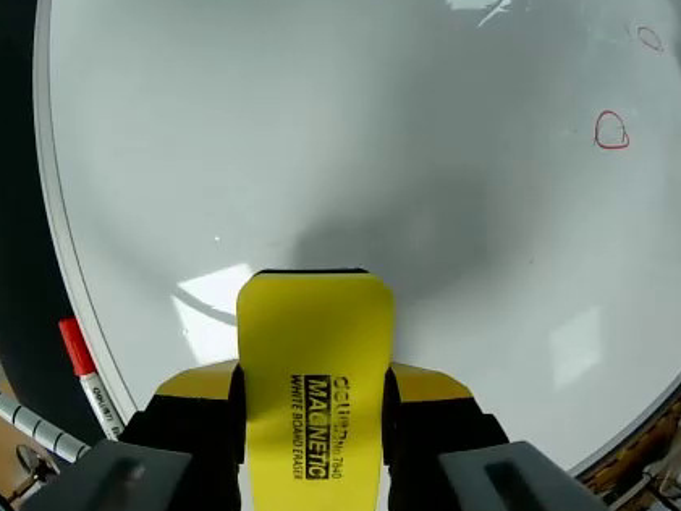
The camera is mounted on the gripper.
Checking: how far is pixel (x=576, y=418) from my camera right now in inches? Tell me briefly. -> Seen from the camera, pixel (x=576, y=418) lies at a depth of 7.5 inches.
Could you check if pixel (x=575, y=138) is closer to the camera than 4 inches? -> no
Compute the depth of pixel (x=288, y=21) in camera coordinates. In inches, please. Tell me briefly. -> In this image, the depth of pixel (x=288, y=21) is roughly 5.9 inches.
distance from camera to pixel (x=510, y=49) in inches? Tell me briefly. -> The range from the camera to pixel (x=510, y=49) is 6.2 inches.
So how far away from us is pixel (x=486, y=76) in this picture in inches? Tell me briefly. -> Pixel (x=486, y=76) is at a depth of 6.2 inches.
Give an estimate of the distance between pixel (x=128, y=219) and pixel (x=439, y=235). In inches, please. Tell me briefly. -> distance from pixel (x=128, y=219) to pixel (x=439, y=235) is roughly 6.4 inches
